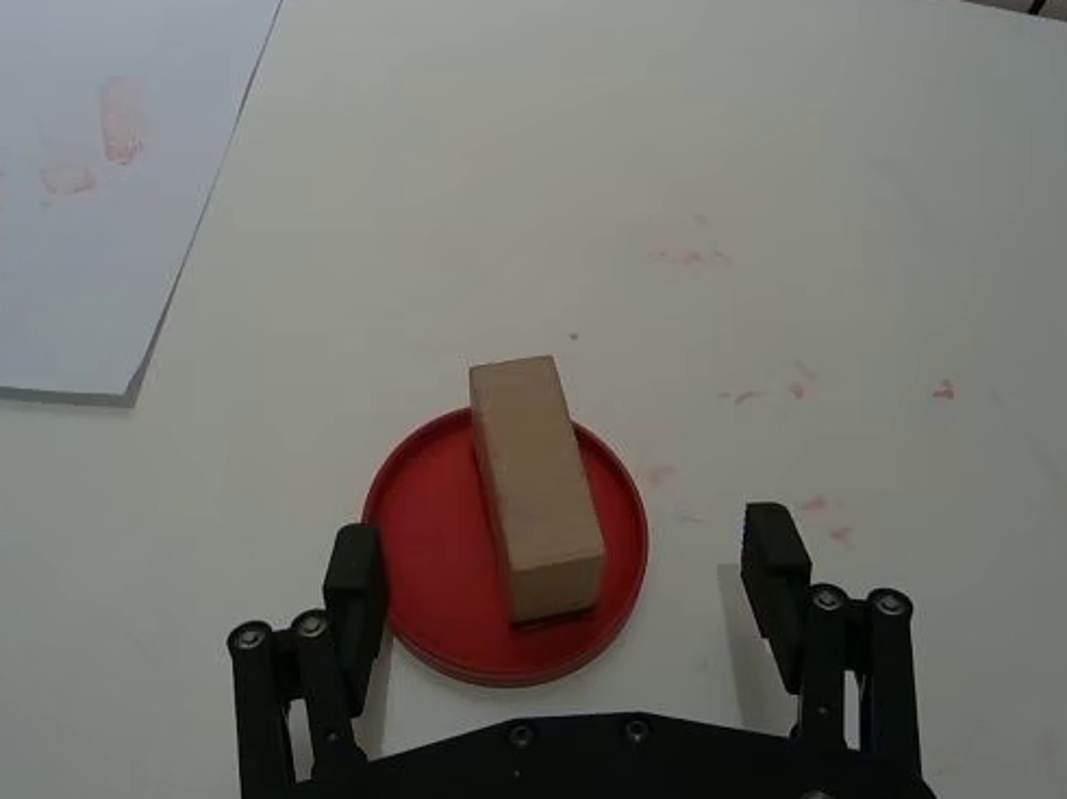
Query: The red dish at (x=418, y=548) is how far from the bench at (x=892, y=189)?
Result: About 0.199 m.
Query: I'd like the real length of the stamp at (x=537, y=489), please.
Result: About 0.055 m.
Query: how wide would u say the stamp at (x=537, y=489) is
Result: About 0.020 m.
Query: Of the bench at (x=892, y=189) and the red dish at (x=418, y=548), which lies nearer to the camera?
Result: The red dish.
